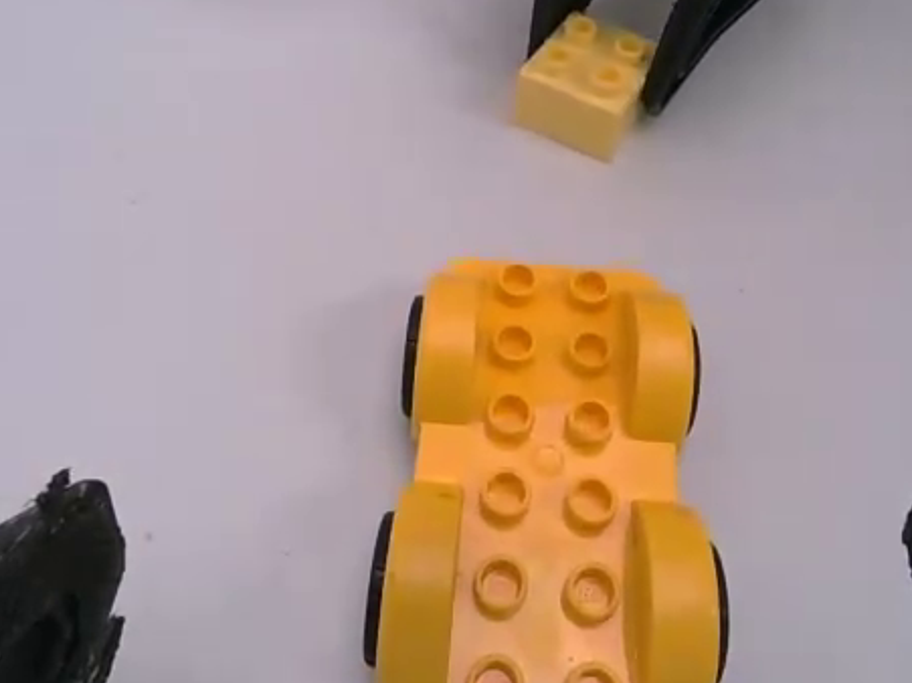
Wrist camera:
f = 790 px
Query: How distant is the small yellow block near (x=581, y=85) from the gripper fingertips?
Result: 6.0 in
